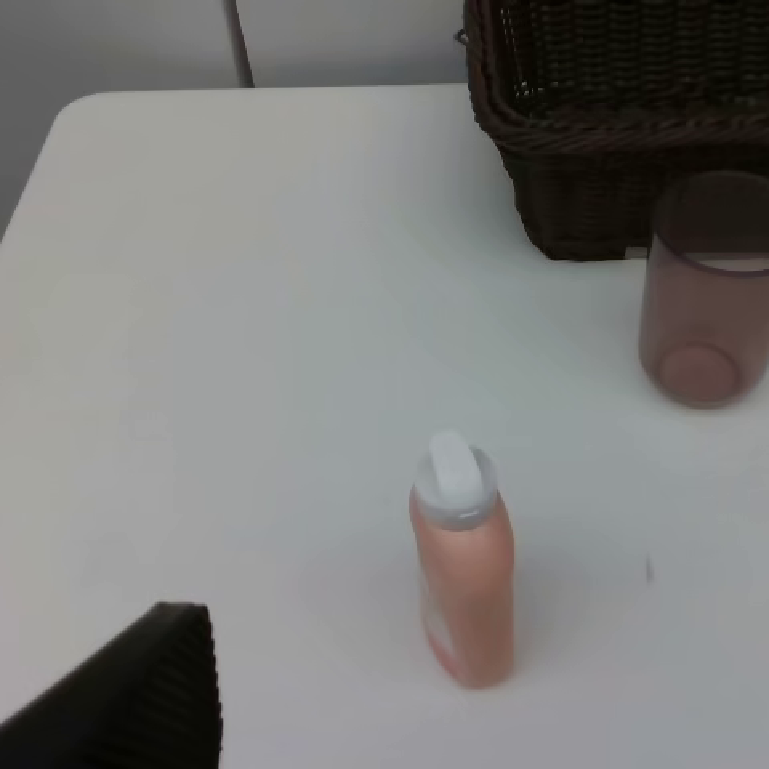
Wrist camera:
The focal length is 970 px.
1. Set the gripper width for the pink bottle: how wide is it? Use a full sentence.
The physical width of the pink bottle comes out to 1.3 in.
